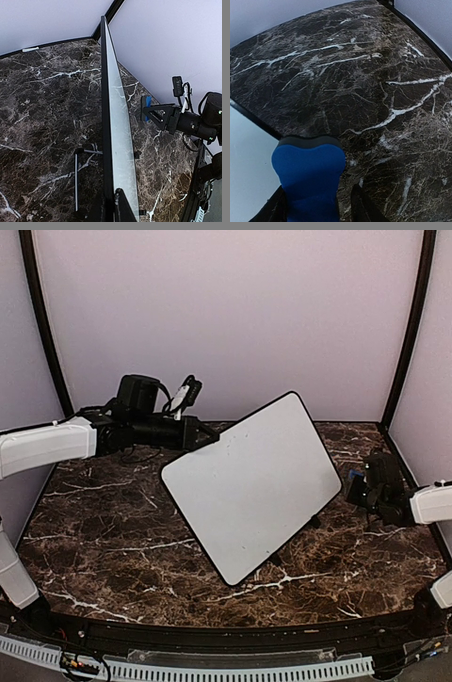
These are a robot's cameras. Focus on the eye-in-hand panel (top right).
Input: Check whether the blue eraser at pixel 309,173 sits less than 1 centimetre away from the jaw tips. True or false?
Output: false
